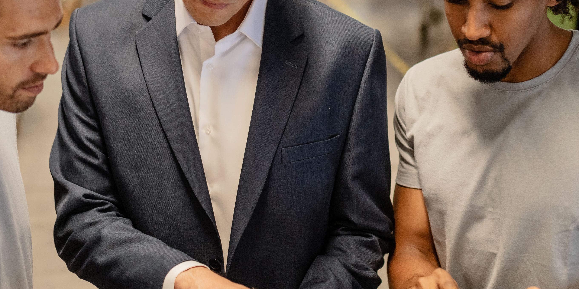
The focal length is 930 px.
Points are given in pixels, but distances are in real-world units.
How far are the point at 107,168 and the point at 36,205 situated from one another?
10.1 ft

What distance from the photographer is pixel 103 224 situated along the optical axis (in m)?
1.47

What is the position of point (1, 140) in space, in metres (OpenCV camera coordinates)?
(-0.47, -0.01, 1.51)

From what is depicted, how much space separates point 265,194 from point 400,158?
0.87 feet

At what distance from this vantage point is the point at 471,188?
151 cm

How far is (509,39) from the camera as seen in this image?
4.69 feet

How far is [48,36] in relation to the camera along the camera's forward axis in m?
1.38

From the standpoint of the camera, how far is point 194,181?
1487 mm

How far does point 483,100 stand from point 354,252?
33 centimetres

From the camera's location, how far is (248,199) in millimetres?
1493

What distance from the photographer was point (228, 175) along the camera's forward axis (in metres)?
1.55

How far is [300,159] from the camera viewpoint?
1.51m

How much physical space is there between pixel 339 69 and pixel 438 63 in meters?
0.19

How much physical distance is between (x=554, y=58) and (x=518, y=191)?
0.22m

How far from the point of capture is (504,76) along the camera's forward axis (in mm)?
1495

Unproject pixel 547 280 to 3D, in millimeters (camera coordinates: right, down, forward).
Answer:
(405, 214, 1478)

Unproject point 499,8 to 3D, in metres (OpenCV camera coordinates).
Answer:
(0.32, -0.21, 1.43)

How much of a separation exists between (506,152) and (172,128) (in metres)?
0.53
